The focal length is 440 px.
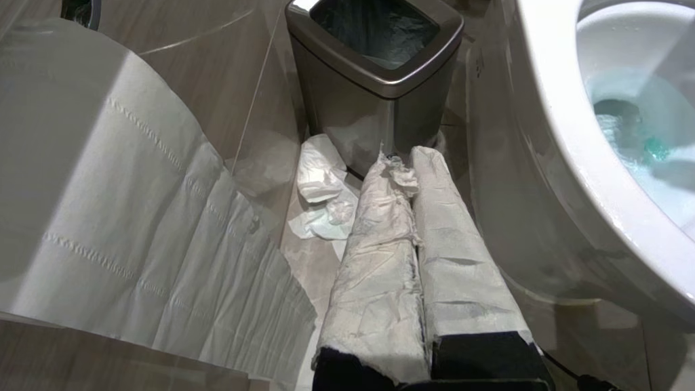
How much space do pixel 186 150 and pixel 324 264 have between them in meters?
0.56

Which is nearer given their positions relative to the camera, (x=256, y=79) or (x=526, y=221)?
(x=256, y=79)

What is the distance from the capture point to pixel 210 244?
0.24 metres

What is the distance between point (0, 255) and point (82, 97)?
5.5 centimetres

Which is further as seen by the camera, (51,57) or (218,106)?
(218,106)

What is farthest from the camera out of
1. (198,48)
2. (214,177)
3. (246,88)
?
(246,88)

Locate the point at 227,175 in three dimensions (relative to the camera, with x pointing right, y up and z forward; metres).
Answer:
(-0.065, 0.011, 0.244)

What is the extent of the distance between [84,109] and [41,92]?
0.042 feet

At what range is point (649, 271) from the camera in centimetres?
31.0

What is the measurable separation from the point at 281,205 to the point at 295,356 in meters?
0.27

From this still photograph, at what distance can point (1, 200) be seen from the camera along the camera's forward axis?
0.429ft

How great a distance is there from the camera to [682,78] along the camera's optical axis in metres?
0.54

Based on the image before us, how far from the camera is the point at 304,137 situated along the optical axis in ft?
2.75

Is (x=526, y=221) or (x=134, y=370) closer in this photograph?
(x=134, y=370)

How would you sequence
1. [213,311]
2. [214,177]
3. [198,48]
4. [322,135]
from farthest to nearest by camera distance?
[322,135]
[198,48]
[213,311]
[214,177]

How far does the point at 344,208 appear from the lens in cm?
75.8

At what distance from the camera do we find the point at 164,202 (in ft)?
0.62

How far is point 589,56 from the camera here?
0.54 metres

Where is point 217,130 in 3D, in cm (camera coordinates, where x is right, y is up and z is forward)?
(-13.1, 6.6, 45.3)

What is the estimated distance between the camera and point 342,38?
65.2cm

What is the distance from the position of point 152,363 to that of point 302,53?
1.363ft

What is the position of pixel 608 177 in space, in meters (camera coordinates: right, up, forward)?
(0.199, 0.013, 0.329)

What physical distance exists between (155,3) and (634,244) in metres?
0.39
